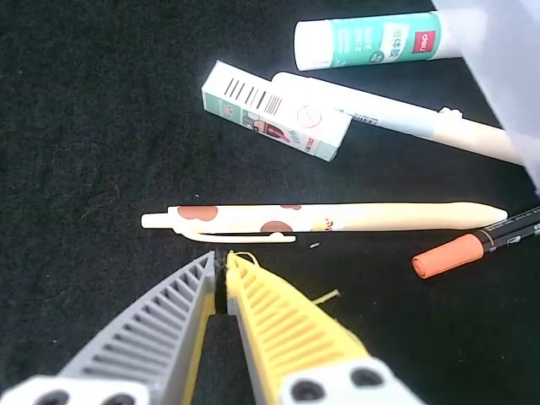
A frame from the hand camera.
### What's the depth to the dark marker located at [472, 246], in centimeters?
It's 16 centimeters away.

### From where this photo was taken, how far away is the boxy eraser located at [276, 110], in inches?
It's about 6 inches away.

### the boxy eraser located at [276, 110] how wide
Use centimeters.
The boxy eraser located at [276, 110]: about 2 centimeters.

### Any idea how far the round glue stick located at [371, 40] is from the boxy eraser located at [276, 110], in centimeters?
I'd say 6 centimeters.

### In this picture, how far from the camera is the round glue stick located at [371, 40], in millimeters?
Somewhere near 174 millimeters.

